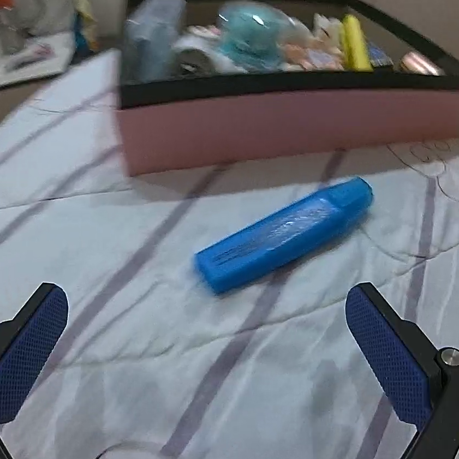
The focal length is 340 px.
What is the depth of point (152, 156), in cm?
18.7
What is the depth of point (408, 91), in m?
0.187
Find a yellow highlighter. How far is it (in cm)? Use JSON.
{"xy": [355, 52], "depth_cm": 22.3}
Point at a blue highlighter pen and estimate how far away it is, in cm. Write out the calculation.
Position in the image: (307, 224)
Edges: (275, 212), (299, 257)
Size in the image = √((299 - 275)² + (257 - 212)²) = 51 px
Actual size ≈ 2.4 cm
Depth = focal length × actual size / size in the image = 340 × 2.4 / 51 = 16.0 cm
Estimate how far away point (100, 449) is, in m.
0.089
